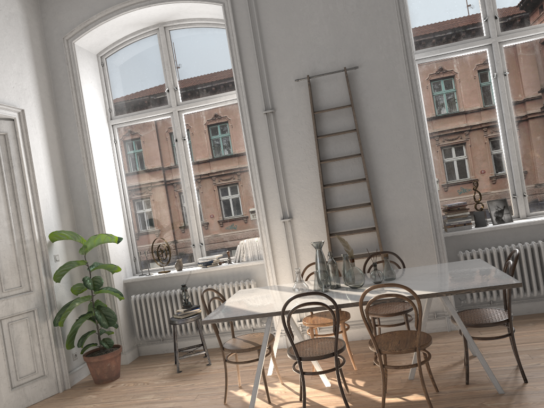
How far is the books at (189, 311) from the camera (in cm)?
503.5
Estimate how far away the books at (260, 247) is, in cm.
545.8
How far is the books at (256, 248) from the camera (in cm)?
544.5
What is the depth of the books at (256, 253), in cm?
547.1
